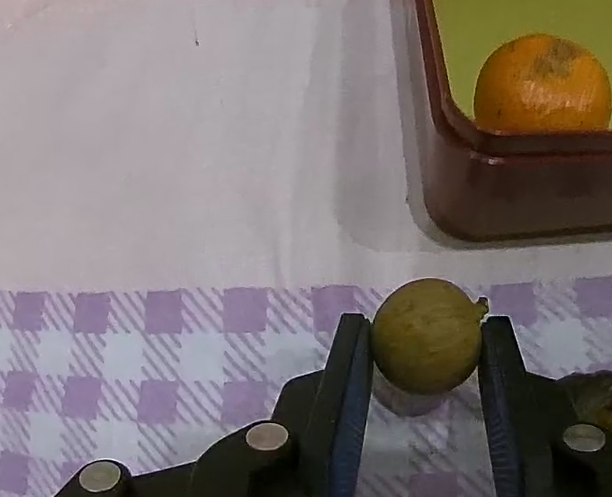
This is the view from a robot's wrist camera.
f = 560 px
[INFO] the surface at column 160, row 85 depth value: 19.5 centimetres
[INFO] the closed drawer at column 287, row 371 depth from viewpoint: Not visible
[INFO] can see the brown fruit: Y
